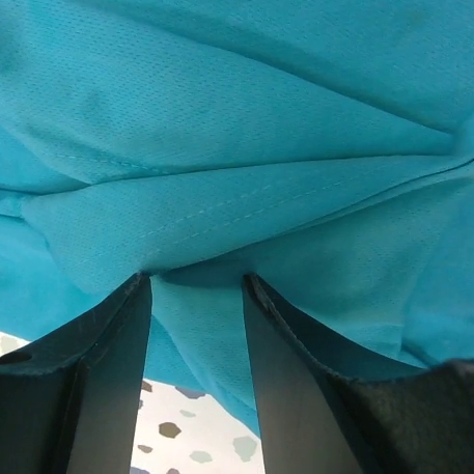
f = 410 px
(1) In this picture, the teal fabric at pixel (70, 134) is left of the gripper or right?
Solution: Left
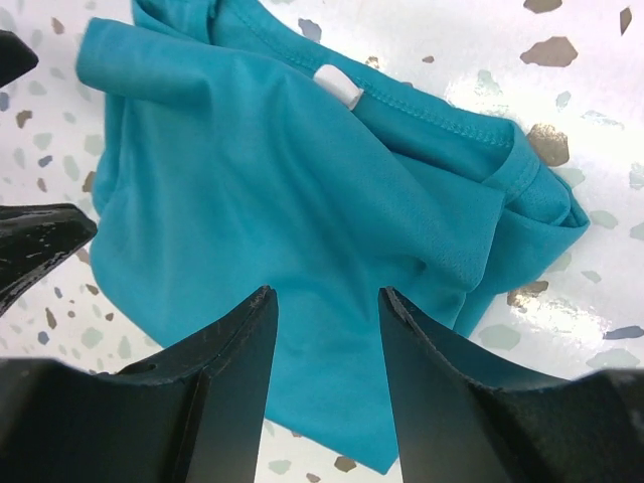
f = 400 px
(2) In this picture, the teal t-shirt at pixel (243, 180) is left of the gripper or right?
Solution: Left
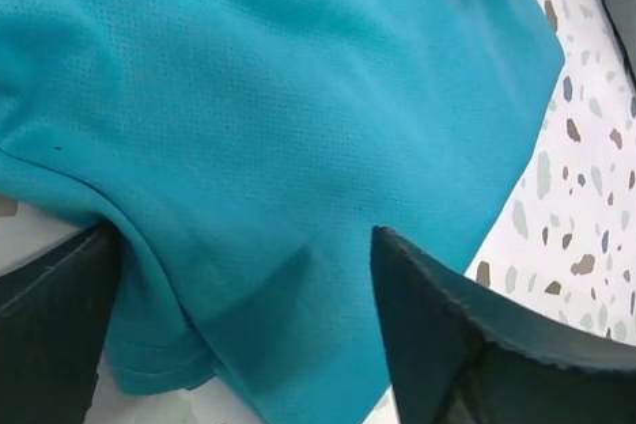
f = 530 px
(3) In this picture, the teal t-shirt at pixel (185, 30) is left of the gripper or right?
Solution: Left
